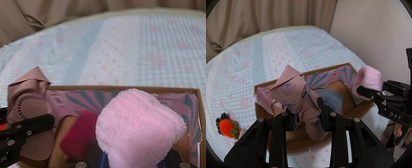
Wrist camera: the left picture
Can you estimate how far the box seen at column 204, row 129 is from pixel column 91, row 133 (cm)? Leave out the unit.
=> 19.5
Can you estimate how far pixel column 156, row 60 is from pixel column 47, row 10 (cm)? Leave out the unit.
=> 82.1
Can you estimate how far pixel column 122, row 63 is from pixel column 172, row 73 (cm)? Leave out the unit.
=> 15.1
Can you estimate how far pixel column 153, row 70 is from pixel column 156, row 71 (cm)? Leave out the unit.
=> 1.0
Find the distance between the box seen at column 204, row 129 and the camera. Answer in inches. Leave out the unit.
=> 5.9
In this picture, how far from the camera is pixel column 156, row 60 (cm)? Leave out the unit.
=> 40.3
